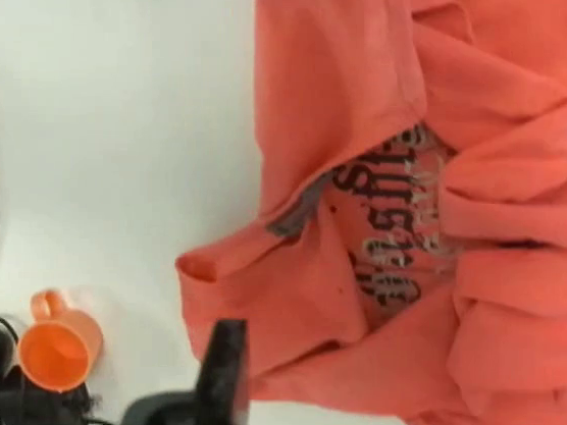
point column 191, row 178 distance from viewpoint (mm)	528
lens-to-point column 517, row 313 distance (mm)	442
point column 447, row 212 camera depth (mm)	458
